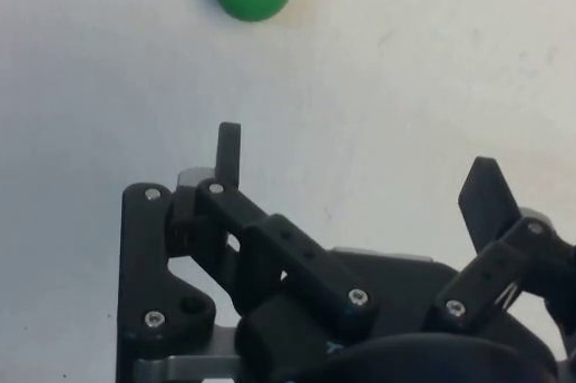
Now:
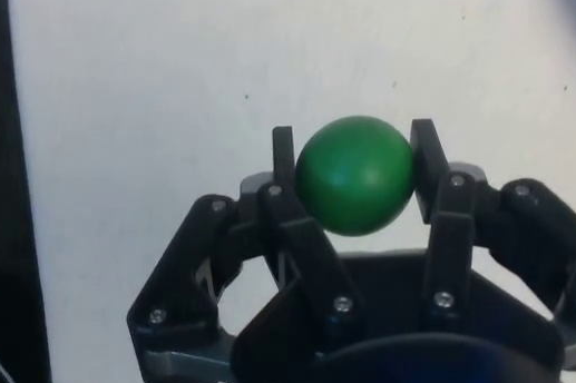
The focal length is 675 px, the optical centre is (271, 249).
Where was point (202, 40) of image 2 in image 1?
out of view
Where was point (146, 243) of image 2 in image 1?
[33, 113]
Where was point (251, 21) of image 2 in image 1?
out of view
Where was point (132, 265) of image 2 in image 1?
[12, 145]
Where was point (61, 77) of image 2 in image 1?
out of view
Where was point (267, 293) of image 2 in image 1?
hidden
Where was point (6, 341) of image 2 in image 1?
out of view
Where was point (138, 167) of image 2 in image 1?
out of view
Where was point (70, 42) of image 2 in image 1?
out of view
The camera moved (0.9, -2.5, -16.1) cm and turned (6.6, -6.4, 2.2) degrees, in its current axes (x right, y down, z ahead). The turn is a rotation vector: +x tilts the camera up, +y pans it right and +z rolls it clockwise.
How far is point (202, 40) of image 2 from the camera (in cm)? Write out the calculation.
In image 1: out of view, so can't triangulate
Estimated depth ≈ 51.5 cm
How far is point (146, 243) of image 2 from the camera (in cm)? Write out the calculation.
In image 1: (33, 113)
Lens distortion: small
With the camera's turn undone = (33, 113) rotated by (-6.6, 6.4, -2.2) degrees = (115, 203)
Parallax in y = 203 - 243 = -40 px
Pixels from centre = 203 - 249 = -46 px
Depth = (focal length * move down - pixels from centre * move ahead) / parallax = (675 * (-2.5) - (-46) * (-16.1)) / (-40) = (-1687.5 - 740.6) / (-40) = -2428.1 / (-40) = 60.7 cm
